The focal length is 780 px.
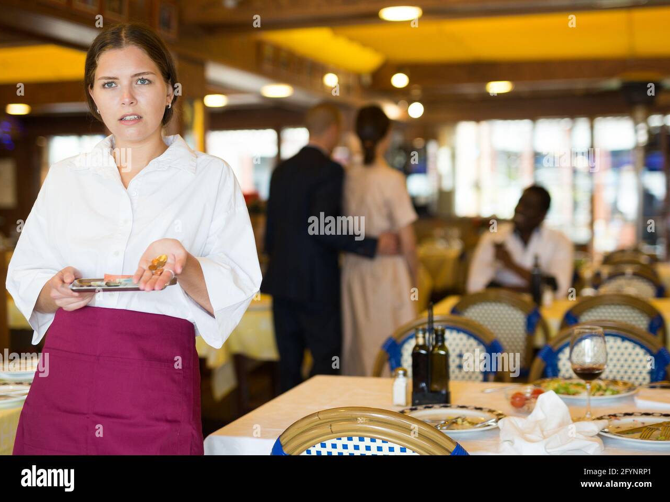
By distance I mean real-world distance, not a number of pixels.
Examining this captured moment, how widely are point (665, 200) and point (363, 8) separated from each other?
8390 mm

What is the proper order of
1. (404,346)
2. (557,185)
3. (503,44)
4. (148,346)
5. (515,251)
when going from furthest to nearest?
(557,185)
(503,44)
(515,251)
(404,346)
(148,346)

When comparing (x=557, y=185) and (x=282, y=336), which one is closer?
(x=282, y=336)

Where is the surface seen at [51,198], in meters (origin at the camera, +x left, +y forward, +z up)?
(0.61, 1.69, 0.11)

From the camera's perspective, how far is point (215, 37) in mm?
6760

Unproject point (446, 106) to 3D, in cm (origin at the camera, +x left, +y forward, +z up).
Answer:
(-184, 1290, 238)

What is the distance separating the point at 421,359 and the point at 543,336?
1727 mm

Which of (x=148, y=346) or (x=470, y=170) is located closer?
(x=148, y=346)

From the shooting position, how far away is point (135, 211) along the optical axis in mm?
1655

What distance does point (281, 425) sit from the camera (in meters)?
1.91

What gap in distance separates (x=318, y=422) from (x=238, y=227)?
49cm

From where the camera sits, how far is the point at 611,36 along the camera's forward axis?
939 centimetres

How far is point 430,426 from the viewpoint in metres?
1.39

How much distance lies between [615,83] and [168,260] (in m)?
10.1

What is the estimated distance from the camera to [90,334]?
1.57 m

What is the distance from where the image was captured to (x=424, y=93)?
1161 centimetres

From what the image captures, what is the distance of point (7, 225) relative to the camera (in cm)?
1411

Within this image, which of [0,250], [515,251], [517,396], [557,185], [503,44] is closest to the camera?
[517,396]

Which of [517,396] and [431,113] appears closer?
[517,396]

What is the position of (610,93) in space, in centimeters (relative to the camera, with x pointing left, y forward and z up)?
(-433, 1228, 249)

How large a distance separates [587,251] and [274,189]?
915 centimetres

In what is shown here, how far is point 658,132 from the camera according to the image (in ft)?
39.6

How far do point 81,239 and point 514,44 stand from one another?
9037 mm
